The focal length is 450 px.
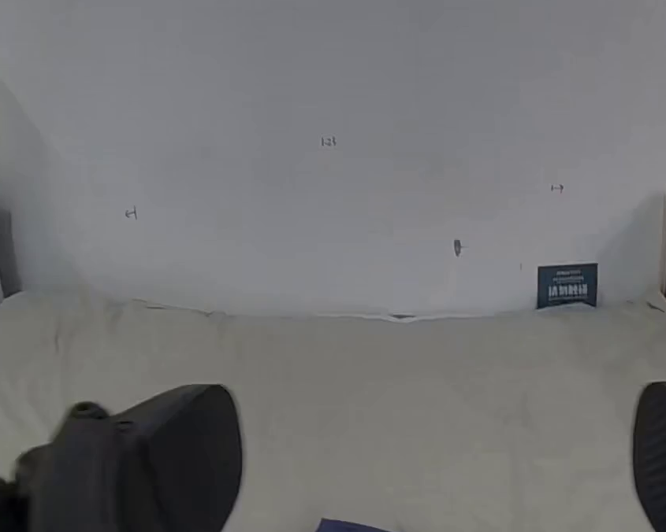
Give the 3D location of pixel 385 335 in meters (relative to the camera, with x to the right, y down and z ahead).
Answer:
(0.120, 0.166, 1.055)

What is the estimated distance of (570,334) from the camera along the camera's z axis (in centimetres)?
92.1

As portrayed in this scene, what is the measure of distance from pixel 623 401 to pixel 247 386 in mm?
673

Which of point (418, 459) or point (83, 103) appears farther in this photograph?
point (83, 103)

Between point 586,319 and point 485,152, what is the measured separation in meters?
0.504

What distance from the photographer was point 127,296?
1.397m

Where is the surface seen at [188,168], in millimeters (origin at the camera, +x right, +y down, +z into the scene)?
(-424, -263, 1248)

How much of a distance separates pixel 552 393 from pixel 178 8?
4.470ft

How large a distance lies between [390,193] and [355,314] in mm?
347

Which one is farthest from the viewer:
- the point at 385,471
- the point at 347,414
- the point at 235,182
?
the point at 235,182

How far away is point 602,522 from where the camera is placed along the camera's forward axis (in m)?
0.413

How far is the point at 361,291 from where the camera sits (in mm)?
1229

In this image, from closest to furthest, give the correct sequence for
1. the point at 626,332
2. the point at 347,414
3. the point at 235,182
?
the point at 347,414, the point at 626,332, the point at 235,182

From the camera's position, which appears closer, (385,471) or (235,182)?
(385,471)

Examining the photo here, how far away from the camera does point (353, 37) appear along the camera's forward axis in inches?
41.96

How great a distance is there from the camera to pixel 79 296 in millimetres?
1329

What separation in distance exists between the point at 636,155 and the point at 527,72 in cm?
38.7

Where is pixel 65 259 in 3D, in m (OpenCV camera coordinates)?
(-0.948, 0.015, 1.433)

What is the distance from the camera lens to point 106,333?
1.065 metres

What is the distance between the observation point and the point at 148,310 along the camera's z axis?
4.049 feet

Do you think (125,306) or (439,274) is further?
(125,306)

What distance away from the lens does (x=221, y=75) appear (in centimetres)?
116.3

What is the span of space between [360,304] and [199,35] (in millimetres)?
888
